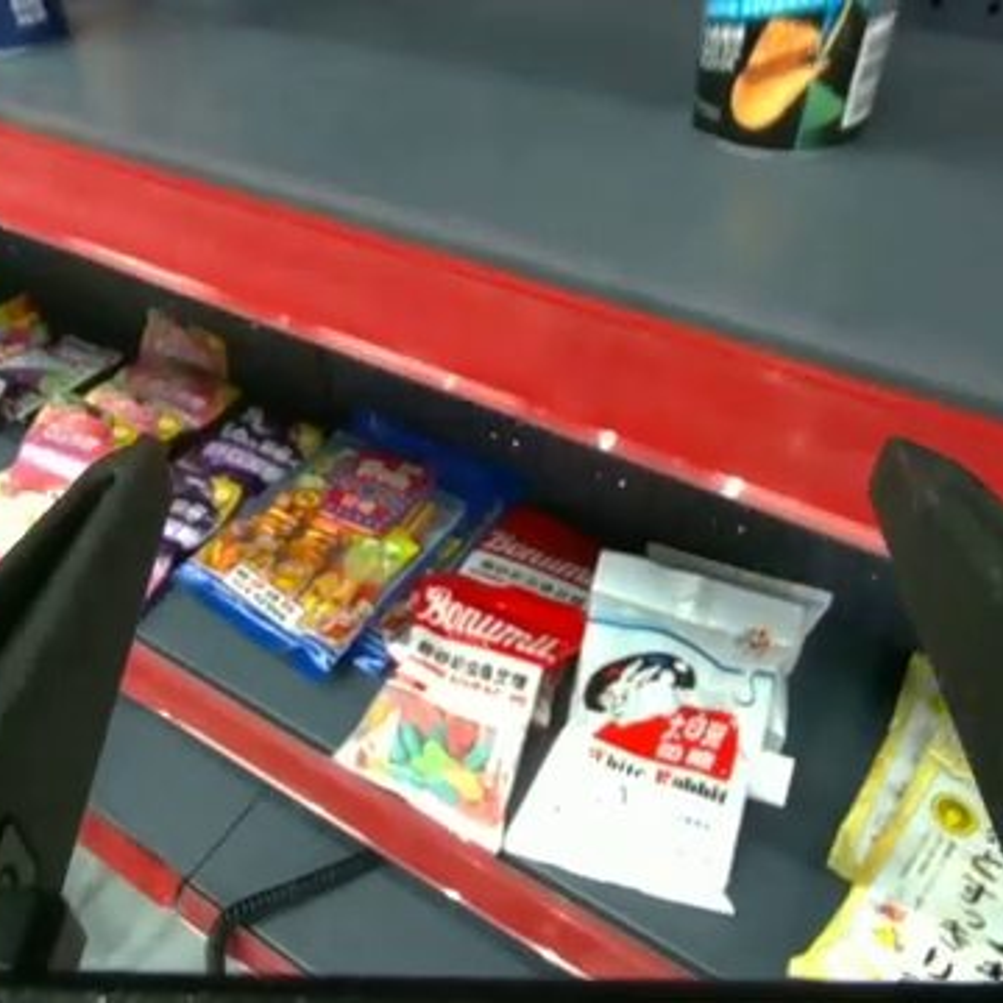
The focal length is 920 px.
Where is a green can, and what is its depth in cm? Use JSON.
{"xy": [792, 65], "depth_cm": 31.0}
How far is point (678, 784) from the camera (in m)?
0.57
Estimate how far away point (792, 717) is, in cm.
63.9
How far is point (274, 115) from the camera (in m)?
0.39
